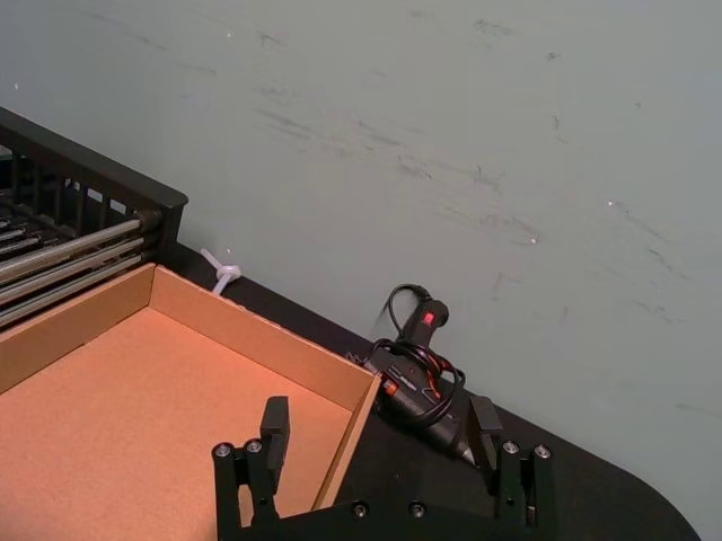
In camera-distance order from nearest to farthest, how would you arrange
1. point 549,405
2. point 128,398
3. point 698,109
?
point 128,398 → point 698,109 → point 549,405

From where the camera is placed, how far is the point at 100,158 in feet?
1.203

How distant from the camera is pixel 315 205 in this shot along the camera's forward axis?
41.7cm

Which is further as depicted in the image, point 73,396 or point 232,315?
point 232,315

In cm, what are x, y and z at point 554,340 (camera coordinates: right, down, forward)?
(17.0, 5.7, 39.4)

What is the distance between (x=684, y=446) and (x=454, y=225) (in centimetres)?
28.6

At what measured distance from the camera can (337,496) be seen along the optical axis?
276mm

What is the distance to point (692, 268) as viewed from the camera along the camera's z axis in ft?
1.125

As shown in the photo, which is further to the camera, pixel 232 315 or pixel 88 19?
pixel 88 19

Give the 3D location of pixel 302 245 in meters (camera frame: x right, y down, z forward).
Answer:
(-0.059, -0.031, 0.436)

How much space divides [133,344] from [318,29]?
28.8 cm

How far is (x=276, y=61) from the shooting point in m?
0.382

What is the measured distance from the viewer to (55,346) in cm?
27.9

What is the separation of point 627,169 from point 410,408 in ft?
0.803

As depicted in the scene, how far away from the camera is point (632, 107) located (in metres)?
0.319

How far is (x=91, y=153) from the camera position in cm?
36.7

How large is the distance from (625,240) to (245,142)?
34.1 cm

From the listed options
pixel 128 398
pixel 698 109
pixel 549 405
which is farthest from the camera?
pixel 549 405

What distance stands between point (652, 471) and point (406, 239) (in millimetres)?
314

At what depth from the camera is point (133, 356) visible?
312 mm

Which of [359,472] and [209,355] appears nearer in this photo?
[359,472]

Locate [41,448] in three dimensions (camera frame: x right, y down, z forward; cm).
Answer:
(-17.3, 9.2, 23.6)

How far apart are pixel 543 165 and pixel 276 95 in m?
0.234
